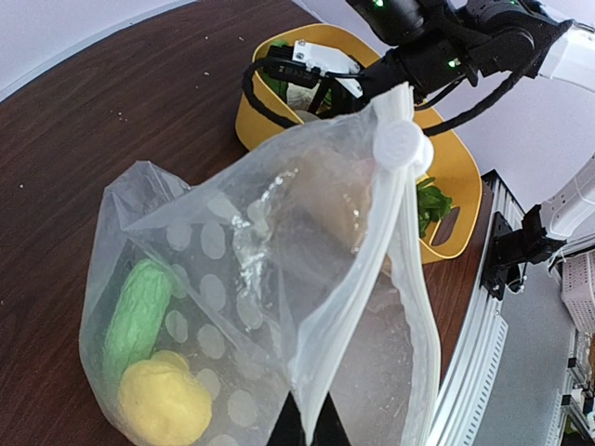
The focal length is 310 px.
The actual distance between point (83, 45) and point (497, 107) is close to 29.9 inches.
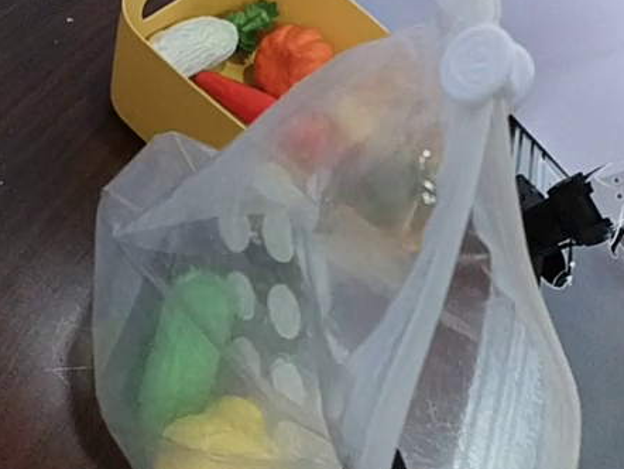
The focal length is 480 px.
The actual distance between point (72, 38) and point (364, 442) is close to 17.4 inches.
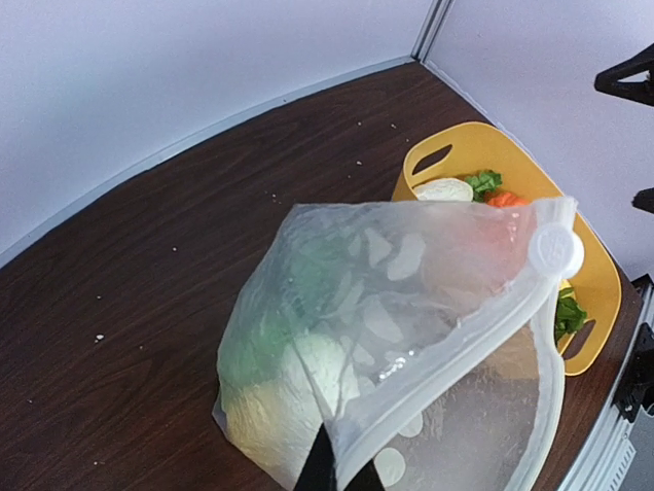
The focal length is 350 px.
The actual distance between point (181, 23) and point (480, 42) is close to 22.2 inches.
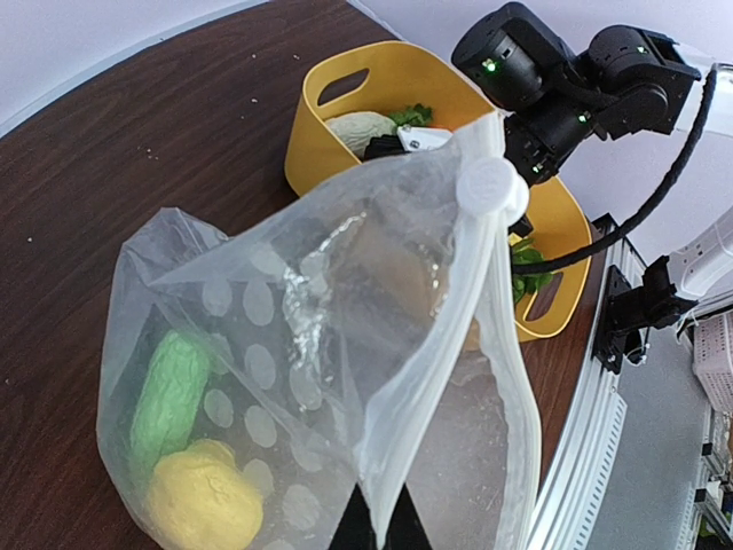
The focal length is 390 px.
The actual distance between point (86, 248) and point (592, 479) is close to 24.7 inches.
